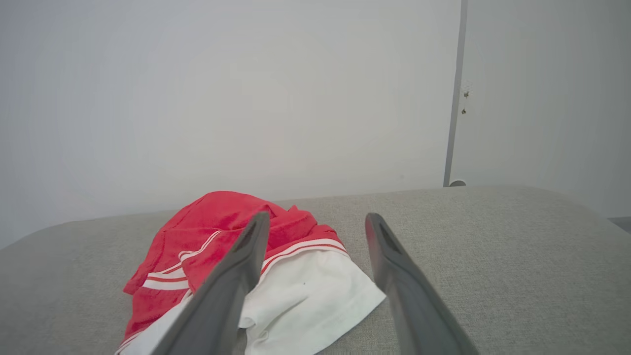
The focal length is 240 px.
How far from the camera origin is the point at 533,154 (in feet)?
1.86

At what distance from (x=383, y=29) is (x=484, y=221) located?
383mm

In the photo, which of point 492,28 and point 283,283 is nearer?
point 283,283

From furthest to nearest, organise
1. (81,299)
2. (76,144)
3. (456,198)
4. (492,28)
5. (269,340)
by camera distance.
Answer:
(76,144)
(492,28)
(456,198)
(81,299)
(269,340)

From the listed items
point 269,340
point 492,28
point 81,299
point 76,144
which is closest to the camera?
point 269,340

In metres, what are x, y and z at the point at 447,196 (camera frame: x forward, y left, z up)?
(0.388, -0.215, -0.032)

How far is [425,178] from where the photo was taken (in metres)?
0.58

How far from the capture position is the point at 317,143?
0.57 m

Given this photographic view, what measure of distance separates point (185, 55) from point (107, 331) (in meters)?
0.49

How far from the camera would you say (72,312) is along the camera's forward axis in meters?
0.26

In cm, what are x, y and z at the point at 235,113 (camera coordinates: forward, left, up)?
(54.9, 17.5, 14.3)

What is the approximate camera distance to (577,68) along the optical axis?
48.5 centimetres

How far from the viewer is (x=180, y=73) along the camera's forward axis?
0.52 meters

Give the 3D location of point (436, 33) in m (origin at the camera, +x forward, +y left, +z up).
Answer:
(0.461, -0.237, 0.276)

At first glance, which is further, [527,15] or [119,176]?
[119,176]

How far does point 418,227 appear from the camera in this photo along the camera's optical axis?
1.038 feet

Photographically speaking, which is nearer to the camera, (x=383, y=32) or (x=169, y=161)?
(x=383, y=32)

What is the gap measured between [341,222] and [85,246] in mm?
427

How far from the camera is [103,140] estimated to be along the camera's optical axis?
59.5 cm

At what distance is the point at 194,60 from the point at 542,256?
0.64 meters

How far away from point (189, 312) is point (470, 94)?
632 mm

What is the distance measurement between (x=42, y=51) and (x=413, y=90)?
0.81m

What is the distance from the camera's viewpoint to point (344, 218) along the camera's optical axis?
1.170 feet
